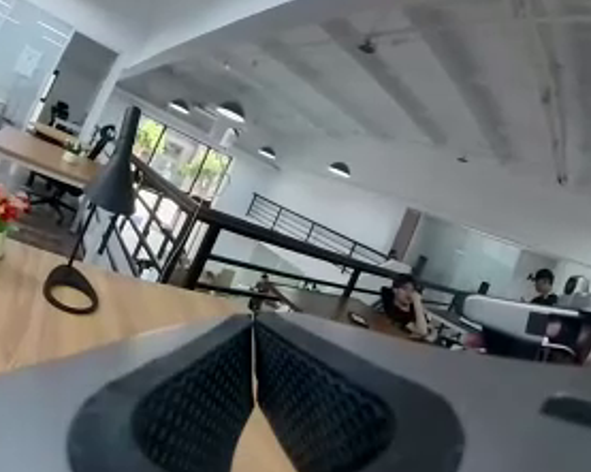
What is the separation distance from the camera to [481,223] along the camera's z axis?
5602 millimetres

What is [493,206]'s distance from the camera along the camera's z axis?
215.14 inches

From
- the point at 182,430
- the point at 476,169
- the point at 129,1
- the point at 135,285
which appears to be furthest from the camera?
the point at 476,169

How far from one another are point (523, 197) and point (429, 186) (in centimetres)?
170.6

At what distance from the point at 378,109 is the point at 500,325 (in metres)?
5.635

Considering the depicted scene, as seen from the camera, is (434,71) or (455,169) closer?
(434,71)

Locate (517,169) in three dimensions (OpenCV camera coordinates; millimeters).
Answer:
(3918, -958, 5156)

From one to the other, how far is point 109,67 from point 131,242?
416.3 cm

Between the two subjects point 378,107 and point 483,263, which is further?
point 483,263

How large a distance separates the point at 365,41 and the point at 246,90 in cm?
420.7

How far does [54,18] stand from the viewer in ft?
11.155

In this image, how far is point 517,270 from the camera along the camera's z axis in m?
5.555

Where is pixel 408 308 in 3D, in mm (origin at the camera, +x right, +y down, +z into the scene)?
(906, 600, 2652)

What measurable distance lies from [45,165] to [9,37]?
3.881m

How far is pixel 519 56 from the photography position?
2578 millimetres

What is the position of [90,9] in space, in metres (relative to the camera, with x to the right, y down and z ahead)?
(-3.249, -3.482, 3.615)

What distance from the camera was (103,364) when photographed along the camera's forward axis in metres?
0.076

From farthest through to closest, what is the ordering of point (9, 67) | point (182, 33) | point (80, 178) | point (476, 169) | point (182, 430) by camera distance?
point (476, 169) > point (9, 67) > point (182, 33) > point (80, 178) > point (182, 430)

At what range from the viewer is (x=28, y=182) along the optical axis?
3.064 m

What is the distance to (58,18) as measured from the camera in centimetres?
341.5

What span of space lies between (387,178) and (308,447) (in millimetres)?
6828

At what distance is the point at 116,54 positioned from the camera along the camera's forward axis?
4.336 m
